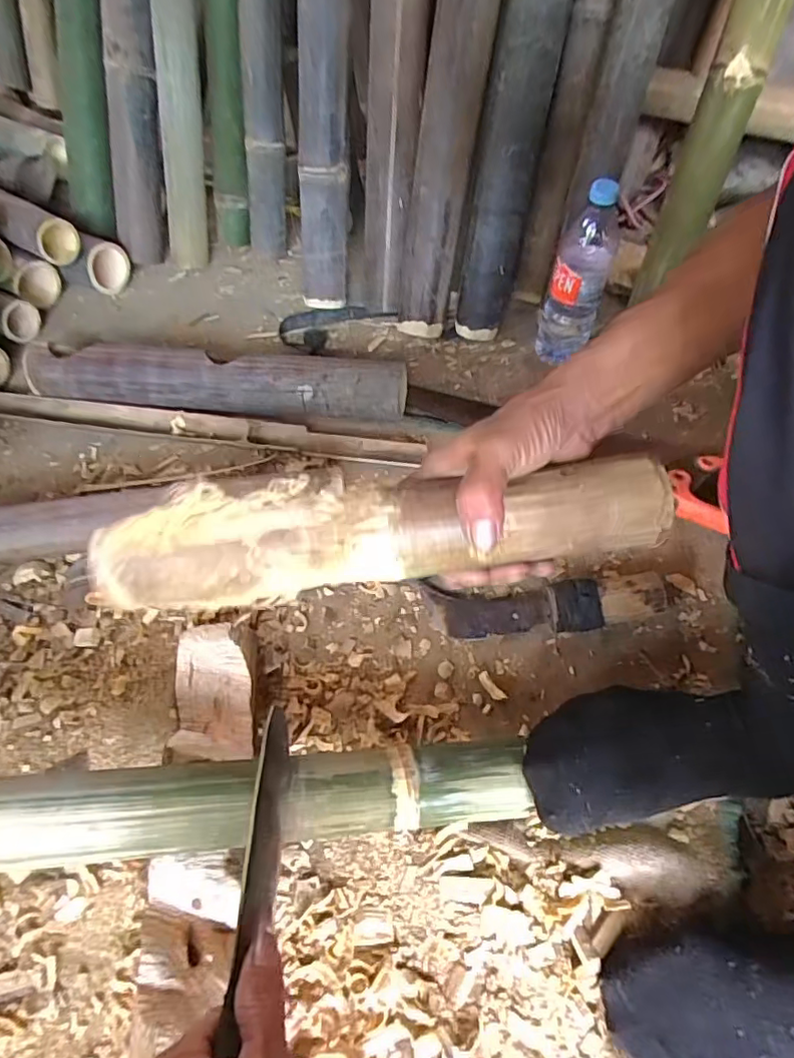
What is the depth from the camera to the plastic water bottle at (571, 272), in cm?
73.7
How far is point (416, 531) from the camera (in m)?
0.327
